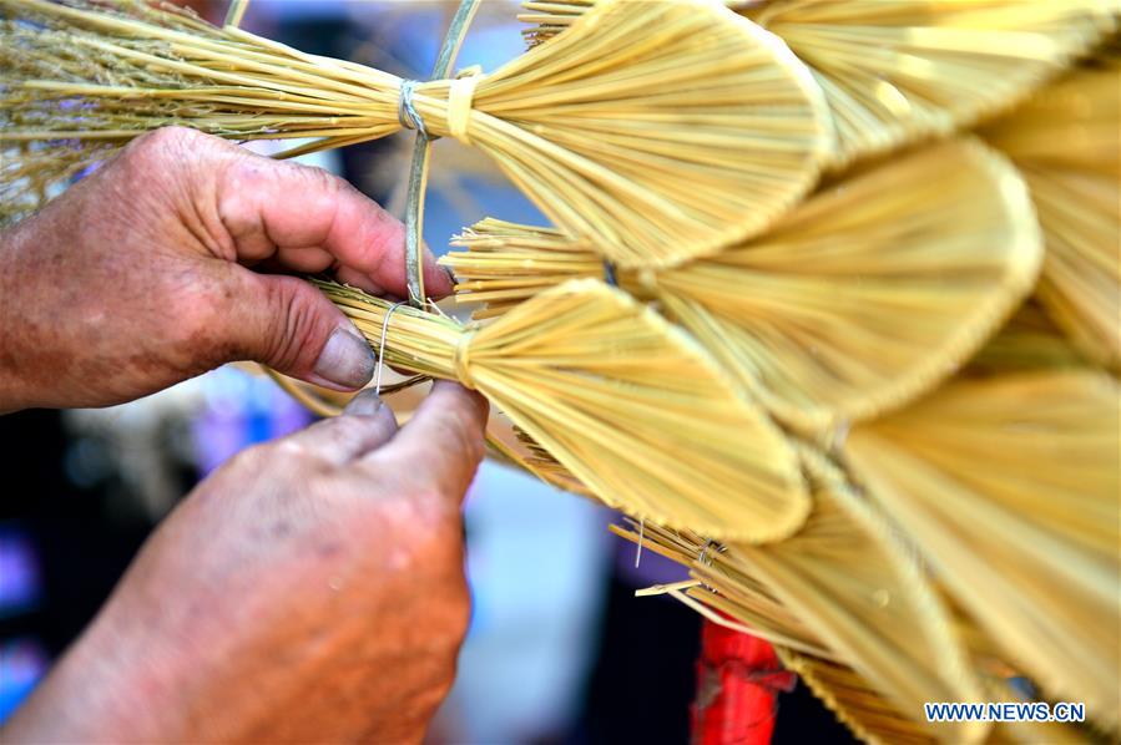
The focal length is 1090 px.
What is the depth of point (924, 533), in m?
0.307
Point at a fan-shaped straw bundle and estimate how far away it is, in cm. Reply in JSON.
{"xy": [822, 284], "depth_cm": 31.3}
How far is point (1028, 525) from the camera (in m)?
0.297
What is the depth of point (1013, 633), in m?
0.294
